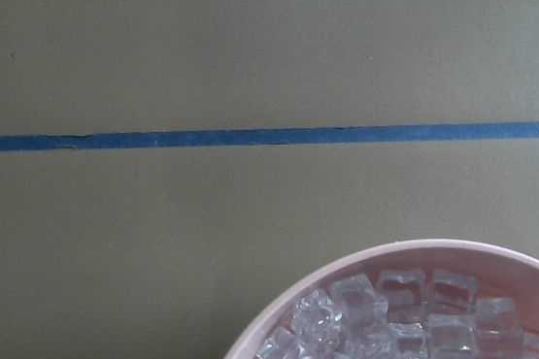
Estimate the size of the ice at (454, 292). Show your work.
True span ≈ 2.1 cm
Edges: (431, 290), (475, 294)
Apparent span = √((475 − 431)² + (294 − 290)²) = 44 px
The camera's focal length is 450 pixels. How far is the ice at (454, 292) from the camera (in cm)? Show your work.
Distance = focal length × true span / apparent span = 450 × 2.1 / 44 = 21.5 cm
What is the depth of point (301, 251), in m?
0.280
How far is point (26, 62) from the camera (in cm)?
29.0
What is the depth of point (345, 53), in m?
0.289
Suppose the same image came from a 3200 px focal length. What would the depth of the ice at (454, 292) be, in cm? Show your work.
Distance = focal length × true span / apparent span = 3200 × 2.1 / 44 = 152.7 cm
